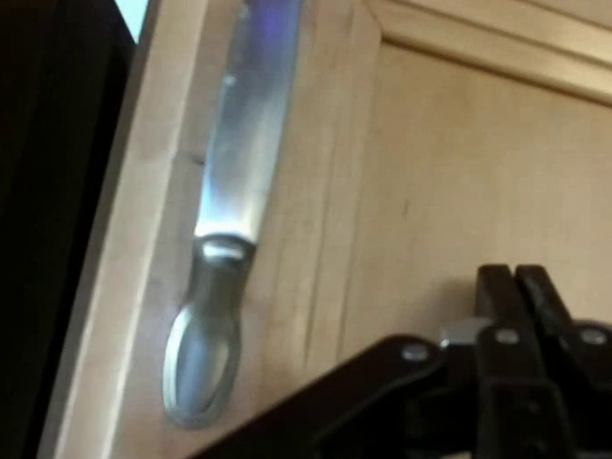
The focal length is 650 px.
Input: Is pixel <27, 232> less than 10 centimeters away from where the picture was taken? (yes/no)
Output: no
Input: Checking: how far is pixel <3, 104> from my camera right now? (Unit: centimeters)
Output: 18.8 centimeters
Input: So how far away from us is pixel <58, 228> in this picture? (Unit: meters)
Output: 0.219 meters
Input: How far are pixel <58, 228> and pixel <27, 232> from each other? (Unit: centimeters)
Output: 1.8 centimeters
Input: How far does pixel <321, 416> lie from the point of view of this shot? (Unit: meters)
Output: 0.102 meters
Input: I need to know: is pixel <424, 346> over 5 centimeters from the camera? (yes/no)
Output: yes
